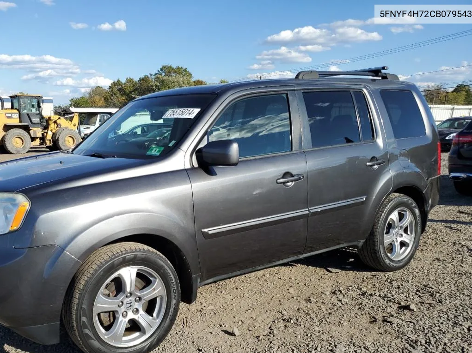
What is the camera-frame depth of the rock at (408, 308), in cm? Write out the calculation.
Edge pixels: (397, 306), (416, 309)
True size parallel to the image plane ≈ 15.4 cm
Apparent size = √((416 - 397)² + (309 - 306)²) = 19 px
Focal length ≈ 470 px
Depth = focal length · true size / apparent size = 470 · 15.4 / 19 = 380.9 cm
